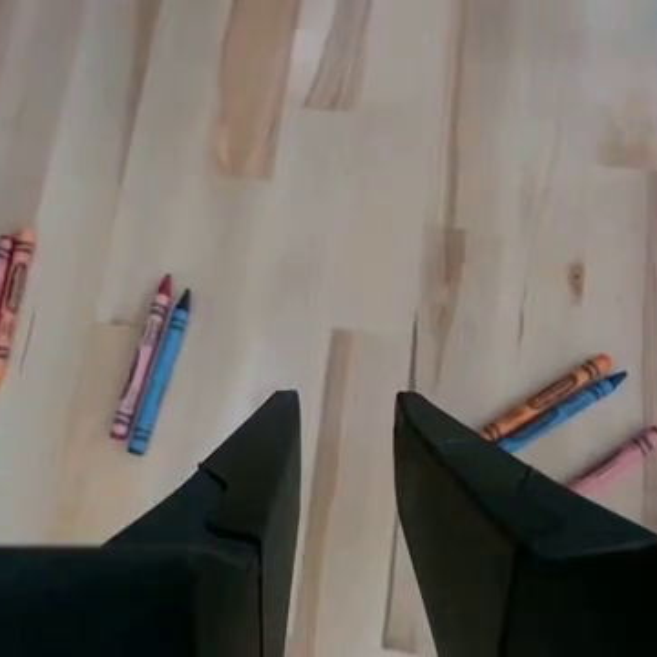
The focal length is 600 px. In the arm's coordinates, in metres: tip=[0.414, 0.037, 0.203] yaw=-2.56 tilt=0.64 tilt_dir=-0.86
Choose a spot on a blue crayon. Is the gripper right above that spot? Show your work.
Blue crayon: pixel (172, 340)
Spot straight below the gripper: (358, 466)
Error right in the picture ≈ -0.097 m
Error up in the picture ≈ 0.065 m
Picture right, in the arm's axes = (cos(yaw), sin(yaw)) = (cos(-2.56), sin(-2.56)) = (-0.836, -0.549)
Picture up, in the arm's axes = (-sin(yaw), cos(yaw)) = (0.549, -0.836)
Move = error right × picture right + error up × picture up = -0.097 × (-0.836, -0.549) + 0.065 × (0.549, -0.836) = (0.117, -0.001) m
Target = tip + move = (0.414, 0.037) + (0.117, -0.001) = (0.531, 0.036) m
Distance to move = √(0.117² + (-0.001)²) = 0.117 m
Lined up (within 0.02 m)? 0.117 ≥ 0.02, so no
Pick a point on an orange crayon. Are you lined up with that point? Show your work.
Orange crayon: pixel (26, 238)
Spot straight below the gripper: (358, 466)
Error right in the picture ≈ -0.184 m
Error up in the picture ≈ 0.126 m
Picture right, in the arm's axes = (cos(yaw), sin(yaw)) = (cos(-2.56), sin(-2.56)) = (-0.836, -0.549)
Picture up, in the arm's axes = (-sin(yaw), cos(yaw)) = (0.549, -0.836)
Move = error right × picture right + error up × picture up = -0.184 × (-0.836, -0.549) + 0.126 × (0.549, -0.836) = (0.223, -0.004) m
Target = tip + move = (0.414, 0.037) + (0.223, -0.004) = (0.637, 0.033) m
Distance to move = √(0.223² + (-0.004)²) = 0.223 m
Lined up (within 0.02 m)? 0.223 ≥ 0.02, so no
